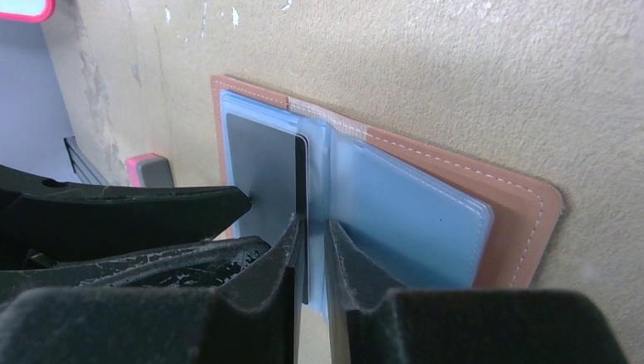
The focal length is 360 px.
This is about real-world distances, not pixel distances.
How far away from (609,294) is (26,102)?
2.316 feet

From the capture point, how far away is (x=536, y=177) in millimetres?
90

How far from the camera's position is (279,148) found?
0.497 ft

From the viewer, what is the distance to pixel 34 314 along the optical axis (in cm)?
3.3

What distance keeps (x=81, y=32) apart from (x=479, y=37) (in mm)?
392

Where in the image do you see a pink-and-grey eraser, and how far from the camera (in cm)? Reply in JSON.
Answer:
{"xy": [146, 169], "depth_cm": 27.1}

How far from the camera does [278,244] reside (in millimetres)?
113

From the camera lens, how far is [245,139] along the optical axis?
16.7 cm

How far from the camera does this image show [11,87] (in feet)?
1.709

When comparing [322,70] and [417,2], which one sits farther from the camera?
[322,70]

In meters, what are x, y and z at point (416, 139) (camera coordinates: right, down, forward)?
(0.029, -0.013, 0.112)

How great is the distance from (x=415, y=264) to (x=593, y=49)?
76mm

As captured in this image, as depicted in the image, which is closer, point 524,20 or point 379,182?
point 524,20

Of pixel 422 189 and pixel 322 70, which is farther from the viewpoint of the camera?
pixel 322 70

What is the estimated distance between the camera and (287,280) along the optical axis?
85 millimetres

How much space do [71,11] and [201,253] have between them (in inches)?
14.20

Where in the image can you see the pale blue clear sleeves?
(407,216)

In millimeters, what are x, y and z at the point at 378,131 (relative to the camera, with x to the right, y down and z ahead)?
(19, -17, 120)

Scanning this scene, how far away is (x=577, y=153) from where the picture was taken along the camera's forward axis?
0.270 feet
